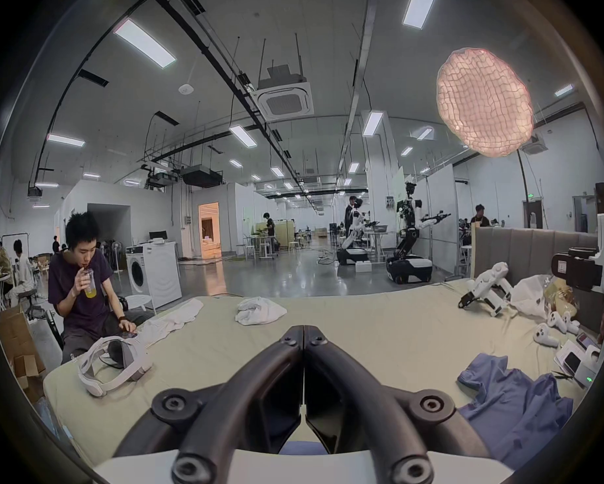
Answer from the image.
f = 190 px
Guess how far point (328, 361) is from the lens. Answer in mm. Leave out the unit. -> 71
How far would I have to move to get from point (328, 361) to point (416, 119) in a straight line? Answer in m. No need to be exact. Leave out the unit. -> 8.15
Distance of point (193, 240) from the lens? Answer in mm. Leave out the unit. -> 6919
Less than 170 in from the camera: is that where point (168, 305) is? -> Yes.
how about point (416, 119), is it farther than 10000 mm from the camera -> No.
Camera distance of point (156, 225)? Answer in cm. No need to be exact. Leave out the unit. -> 563
